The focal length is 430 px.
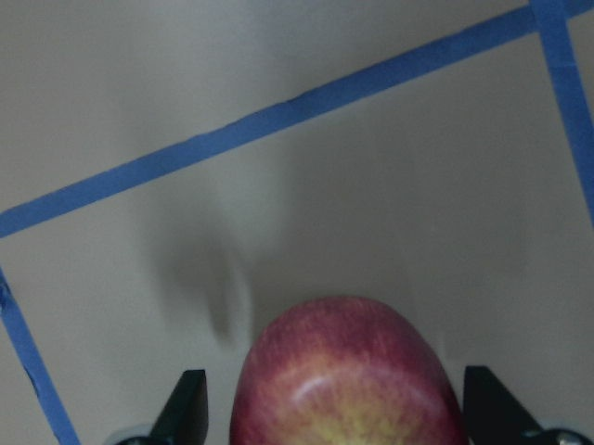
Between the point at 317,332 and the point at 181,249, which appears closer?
the point at 317,332

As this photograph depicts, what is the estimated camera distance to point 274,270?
0.163 metres

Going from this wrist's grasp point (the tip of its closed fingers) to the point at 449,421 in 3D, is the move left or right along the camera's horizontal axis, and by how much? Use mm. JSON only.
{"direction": "right", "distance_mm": 34}

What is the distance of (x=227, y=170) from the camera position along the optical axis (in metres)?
0.159

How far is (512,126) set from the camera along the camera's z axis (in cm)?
15.0

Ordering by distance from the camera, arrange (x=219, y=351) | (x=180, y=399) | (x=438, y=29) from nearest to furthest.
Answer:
(x=180, y=399) < (x=438, y=29) < (x=219, y=351)

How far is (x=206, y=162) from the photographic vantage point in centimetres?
15.9

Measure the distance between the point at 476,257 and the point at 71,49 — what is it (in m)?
0.166

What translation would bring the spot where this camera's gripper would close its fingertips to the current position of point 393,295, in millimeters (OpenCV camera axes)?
(23, -31, 2)

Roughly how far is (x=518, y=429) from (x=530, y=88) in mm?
109

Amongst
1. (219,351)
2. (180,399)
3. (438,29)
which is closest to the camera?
(180,399)

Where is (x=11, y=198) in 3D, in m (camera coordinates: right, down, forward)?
(-0.111, -0.010, 0.166)

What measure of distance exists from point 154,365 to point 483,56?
0.168 m

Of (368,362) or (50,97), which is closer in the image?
(368,362)

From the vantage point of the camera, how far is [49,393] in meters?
0.178

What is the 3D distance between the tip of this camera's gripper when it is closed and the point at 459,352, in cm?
5.0

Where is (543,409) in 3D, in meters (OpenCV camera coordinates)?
(0.094, 0.072, 0.166)

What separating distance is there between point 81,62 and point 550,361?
20.7 centimetres

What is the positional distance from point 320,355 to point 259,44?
108 mm

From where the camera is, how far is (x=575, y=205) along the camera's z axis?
0.503 feet

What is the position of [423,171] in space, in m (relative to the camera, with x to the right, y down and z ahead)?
(0.045, -0.019, 0.155)

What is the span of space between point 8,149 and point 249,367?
122 millimetres

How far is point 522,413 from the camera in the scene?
0.373 feet

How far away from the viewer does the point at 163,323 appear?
0.555 ft

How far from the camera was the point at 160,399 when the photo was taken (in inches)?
6.87
